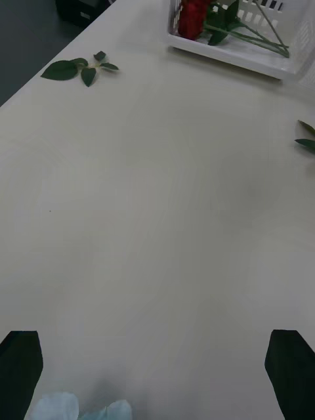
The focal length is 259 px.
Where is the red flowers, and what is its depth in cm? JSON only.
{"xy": [193, 16], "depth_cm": 61.0}
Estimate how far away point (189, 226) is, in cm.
39.8
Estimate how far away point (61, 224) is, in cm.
37.2
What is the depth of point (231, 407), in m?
0.289
